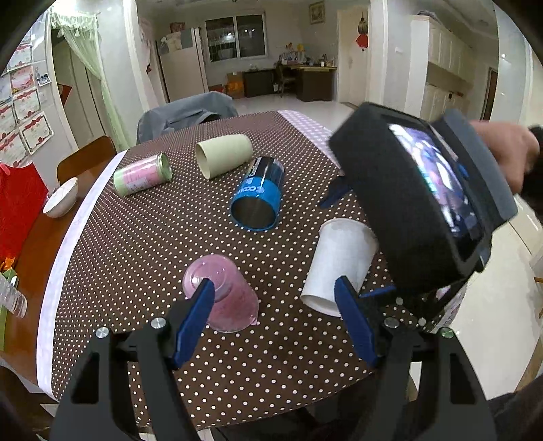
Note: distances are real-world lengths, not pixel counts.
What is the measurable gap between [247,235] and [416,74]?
3.573 m

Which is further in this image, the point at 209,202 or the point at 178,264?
the point at 209,202

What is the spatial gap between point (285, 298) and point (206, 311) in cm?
14.2

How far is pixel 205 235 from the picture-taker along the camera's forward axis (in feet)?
0.986

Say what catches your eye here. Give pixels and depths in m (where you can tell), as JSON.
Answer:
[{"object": "cream cup", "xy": [224, 159], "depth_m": 0.378}, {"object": "blue metal cup", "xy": [258, 200], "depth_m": 0.261}, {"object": "green-and-pink cup", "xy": [143, 173], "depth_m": 0.367}, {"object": "grey-draped chair", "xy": [187, 115], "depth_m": 0.825}, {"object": "pink cup", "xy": [224, 299], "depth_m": 0.166}, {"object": "white bowl", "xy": [61, 202]}]

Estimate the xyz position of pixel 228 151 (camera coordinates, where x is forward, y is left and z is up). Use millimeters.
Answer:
(377, 86, 144)

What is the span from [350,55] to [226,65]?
8.755 feet

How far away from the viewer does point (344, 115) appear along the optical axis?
8.938 feet

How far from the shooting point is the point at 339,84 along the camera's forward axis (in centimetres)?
311.1

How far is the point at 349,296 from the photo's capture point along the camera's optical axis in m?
0.094

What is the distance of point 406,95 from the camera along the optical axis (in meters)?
2.337

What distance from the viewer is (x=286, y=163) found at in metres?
0.427

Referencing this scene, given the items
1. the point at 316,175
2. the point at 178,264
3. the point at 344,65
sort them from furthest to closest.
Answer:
the point at 344,65 → the point at 316,175 → the point at 178,264

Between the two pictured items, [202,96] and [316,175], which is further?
[202,96]

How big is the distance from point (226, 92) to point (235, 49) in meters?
1.129

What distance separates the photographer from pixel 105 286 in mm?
240

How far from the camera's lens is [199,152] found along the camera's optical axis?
397 mm

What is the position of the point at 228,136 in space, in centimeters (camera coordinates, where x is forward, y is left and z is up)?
(38.7, 9.0, 18.3)
